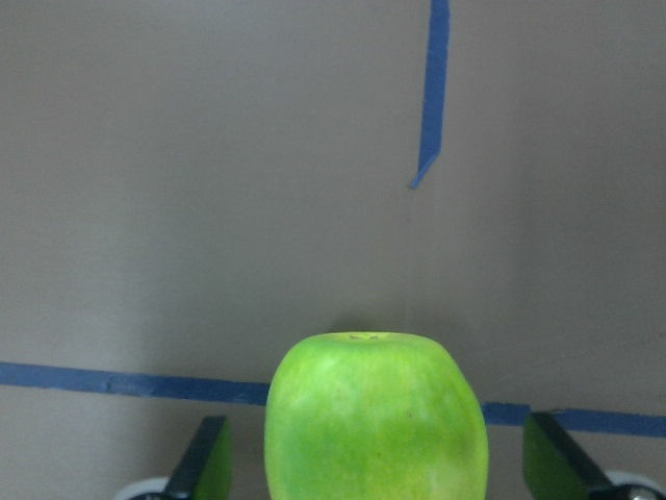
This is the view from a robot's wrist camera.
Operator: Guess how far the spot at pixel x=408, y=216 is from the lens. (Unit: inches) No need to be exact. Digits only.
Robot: 9
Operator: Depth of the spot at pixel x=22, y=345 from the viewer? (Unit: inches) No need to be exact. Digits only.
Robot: 9
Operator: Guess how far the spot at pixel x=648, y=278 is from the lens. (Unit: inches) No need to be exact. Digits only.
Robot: 9
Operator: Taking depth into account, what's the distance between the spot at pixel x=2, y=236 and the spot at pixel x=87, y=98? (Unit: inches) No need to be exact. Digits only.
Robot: 3
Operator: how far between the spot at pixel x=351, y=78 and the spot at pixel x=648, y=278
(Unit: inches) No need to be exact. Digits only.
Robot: 7
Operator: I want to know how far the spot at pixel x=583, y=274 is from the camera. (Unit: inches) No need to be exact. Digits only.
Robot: 9
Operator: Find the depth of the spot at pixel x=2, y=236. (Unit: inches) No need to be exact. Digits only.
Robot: 9
